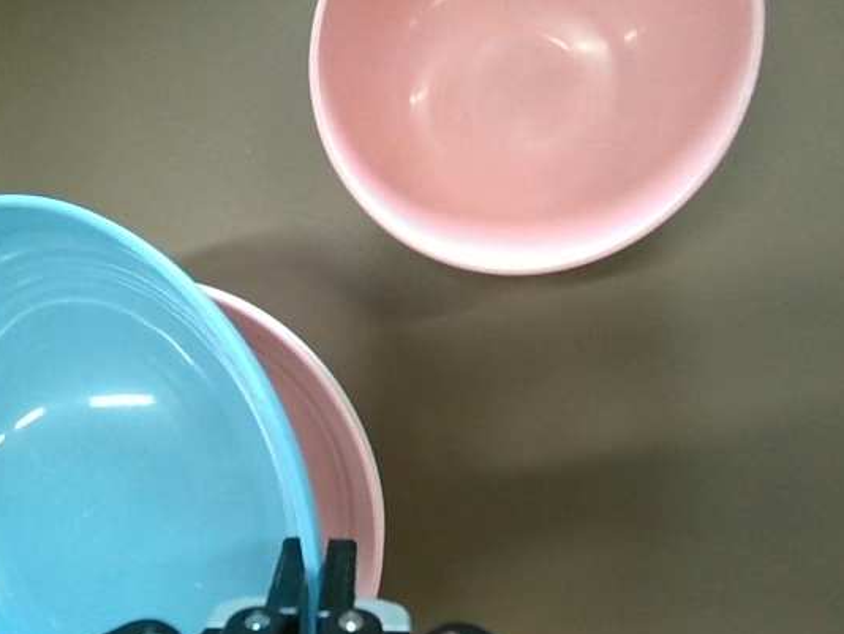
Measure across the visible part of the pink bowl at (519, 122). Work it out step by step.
True size ≈ 12.9 cm
Edge pixels: (316, 123), (740, 123)
Apparent size = 740 − 316 = 424 px
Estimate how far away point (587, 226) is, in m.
0.209
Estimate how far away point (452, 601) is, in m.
0.271
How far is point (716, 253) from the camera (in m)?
0.236
